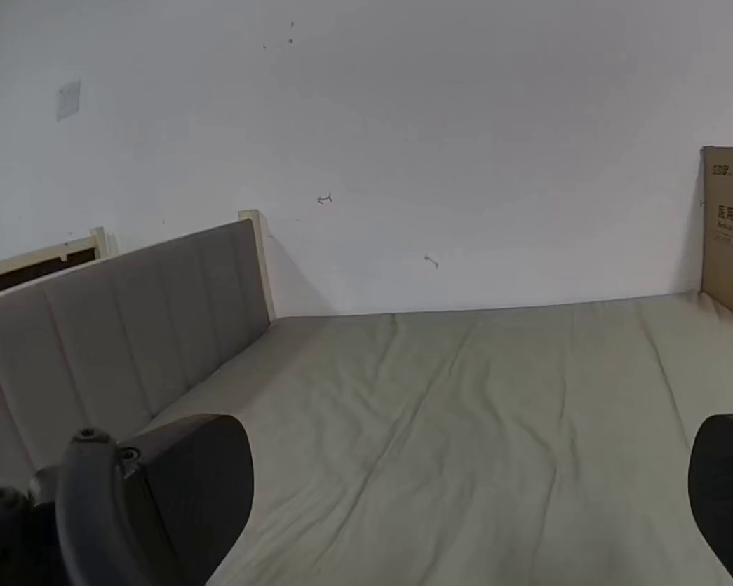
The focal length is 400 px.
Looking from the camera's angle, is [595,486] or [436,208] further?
[436,208]

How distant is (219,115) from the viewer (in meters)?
1.286

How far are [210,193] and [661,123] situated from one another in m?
1.556

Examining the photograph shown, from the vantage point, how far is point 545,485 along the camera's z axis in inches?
19.77

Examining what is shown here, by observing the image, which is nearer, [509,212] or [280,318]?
[509,212]

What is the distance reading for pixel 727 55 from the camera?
0.746 m

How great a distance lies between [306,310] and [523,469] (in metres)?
0.996

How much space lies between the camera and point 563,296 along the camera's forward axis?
1.167 metres

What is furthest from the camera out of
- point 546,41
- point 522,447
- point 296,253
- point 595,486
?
point 296,253

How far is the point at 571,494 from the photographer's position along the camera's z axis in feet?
1.544

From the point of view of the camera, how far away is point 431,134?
1.130 meters

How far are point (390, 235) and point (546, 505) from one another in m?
0.942

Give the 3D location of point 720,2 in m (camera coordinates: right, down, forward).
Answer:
(1.107, -0.946, 0.683)

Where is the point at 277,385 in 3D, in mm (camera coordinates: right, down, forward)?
(-217, 221, 941)

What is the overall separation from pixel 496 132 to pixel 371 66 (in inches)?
17.62

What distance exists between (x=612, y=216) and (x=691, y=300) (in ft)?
1.264

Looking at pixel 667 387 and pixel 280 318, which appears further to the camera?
pixel 280 318

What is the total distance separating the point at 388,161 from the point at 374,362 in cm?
60.9

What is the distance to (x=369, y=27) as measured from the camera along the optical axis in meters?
1.071

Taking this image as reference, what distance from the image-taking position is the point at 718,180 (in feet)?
2.744

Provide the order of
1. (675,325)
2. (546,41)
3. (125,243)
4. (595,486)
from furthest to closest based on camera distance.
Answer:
(125,243) > (546,41) > (675,325) > (595,486)

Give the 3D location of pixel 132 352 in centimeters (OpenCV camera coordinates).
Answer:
(-51.8, 14.3, 80.1)

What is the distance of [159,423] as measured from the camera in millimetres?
813
